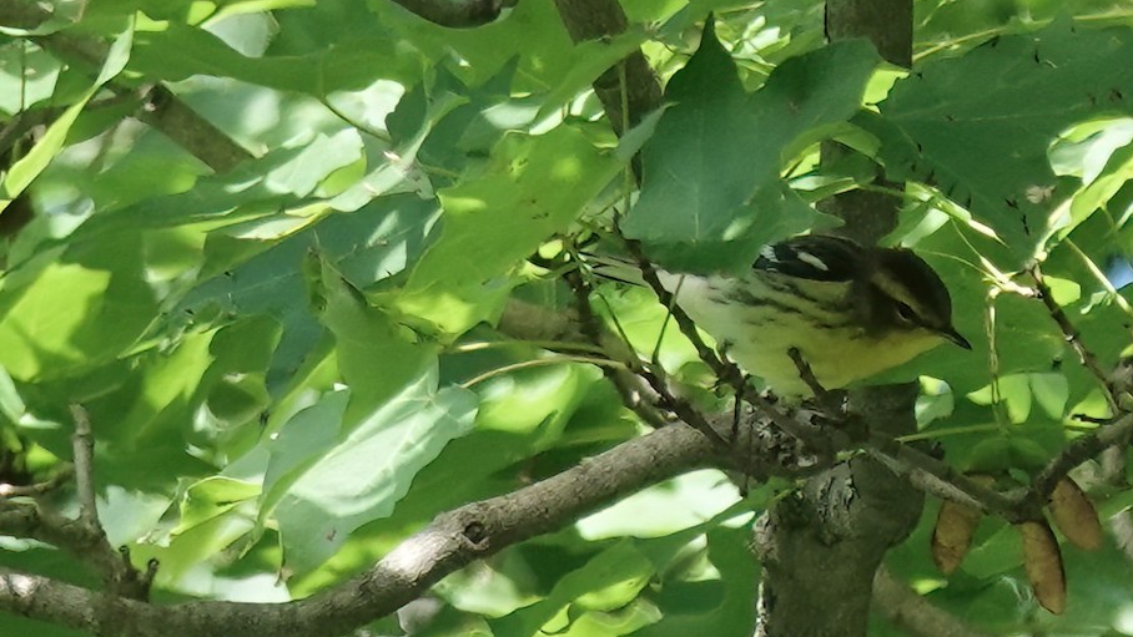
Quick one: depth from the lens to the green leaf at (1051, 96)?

About 63.8 centimeters

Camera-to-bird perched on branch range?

About 85.3 centimeters

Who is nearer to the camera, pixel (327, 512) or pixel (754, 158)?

Pixel (754, 158)

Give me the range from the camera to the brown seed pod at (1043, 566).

About 74.3 centimeters

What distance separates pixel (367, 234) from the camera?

About 69.0 centimeters

